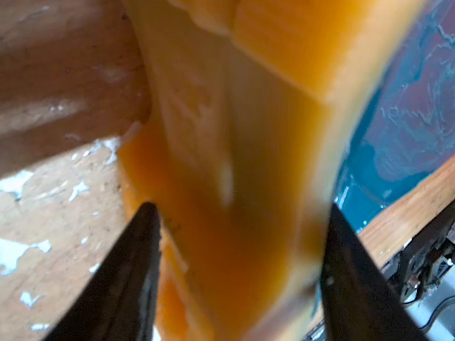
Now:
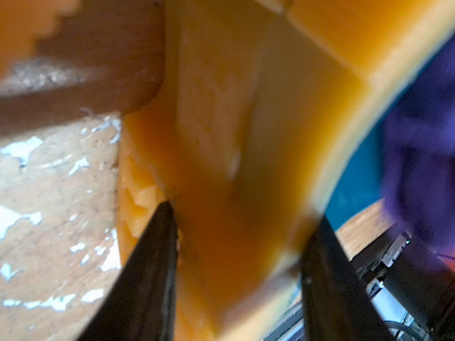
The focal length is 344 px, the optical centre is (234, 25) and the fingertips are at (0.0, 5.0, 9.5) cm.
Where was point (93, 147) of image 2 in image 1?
[89, 170]
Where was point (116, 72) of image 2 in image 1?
[96, 93]
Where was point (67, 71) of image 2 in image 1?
[42, 101]
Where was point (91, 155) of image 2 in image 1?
[88, 179]
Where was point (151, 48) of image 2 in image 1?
[129, 63]
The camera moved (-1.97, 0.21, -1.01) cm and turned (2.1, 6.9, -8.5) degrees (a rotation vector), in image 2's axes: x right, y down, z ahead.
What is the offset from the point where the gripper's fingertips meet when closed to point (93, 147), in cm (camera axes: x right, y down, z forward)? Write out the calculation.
In image 1: (89, 170)
Lens distortion: small
Without the rotation = (89, 170) rotated by (-2.1, -6.9, 8.5) degrees = (12, 167)
Disparity in x = 12 - 93 = -81 px
Pixels from centre = 12 - 234 = -222 px
Depth = (focal length × move right - pixels from centre × move ahead) / disparity = (344 × (-1.97) - (-222) × (-1.01)) / (-81) = (-677.68 - 224.22) / (-81) = -901.9 / (-81) = 11.1 cm
Right of the camera ≈ -4.6 cm
Down from the camera ≈ 3.7 cm
Offset = (right, down, depth) - fingertips = (-4.6, 3.7, 11.1) - (0.0, 5.0, 9.5) = (-4.6, -1.3, 1.6) cm
Between the fingers? no
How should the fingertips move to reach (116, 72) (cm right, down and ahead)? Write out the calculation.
In image 1: (96, 93)
Lens distortion: small
Without the rotation = (96, 93) rotated by (-2.1, -6.9, 8.5) degrees = (34, 85)
Disparity in x = 34 - 116 = -82 px
Pixels from centre = 34 - 234 = -200 px
Depth = (focal length × move right - pixels from centre × move ahead) / disparity = (344 × (-1.97) - (-200) × (-1.01)) / (-82) = (-677.68 - 202) / (-82) = -879.68 / (-82) = 10.7 cm
Right of the camera = (x - centre x) × depth / focal length = (116 - 234) × 10.7 / 344 = -3.7 cm
Down from the camera = (y - centre y) × depth / focal length = (72 - 25) × 10.7 / 344 = 1.5 cm
Offset = (right, down, depth) - fingertips = (-3.7, 1.5, 10.7) - (0.0, 5.0, 9.5) = (-3.7, -3.5, 1.2) cm
Between the fingers? no
